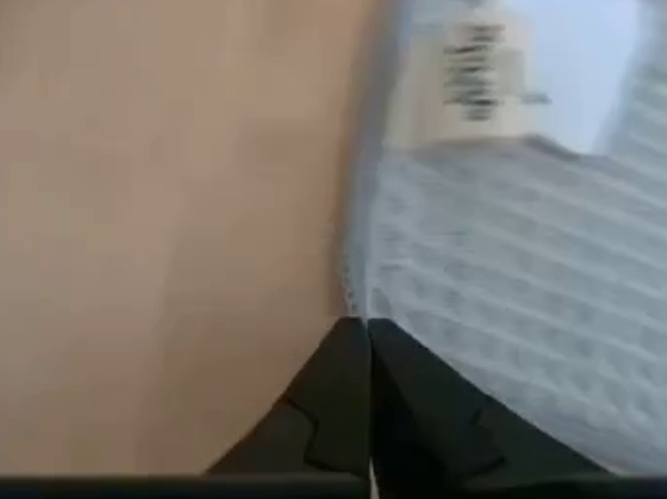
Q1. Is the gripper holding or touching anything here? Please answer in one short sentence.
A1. The dark gripper's tips are at the edge of a pale, textured cloth, but it's not clear whether they are gripping it.

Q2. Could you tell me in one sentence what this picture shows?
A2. A blurry close-up shows a dark gripper over a tan surface, beside a pale grey-blue textured cloth with a printed tag near its edge.

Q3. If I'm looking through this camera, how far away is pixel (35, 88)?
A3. 0.116 meters.

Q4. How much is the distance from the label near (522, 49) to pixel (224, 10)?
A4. 0.064 meters.

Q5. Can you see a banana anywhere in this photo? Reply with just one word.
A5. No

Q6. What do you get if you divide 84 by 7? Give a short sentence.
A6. Dividing 84 by 7 gives 12.

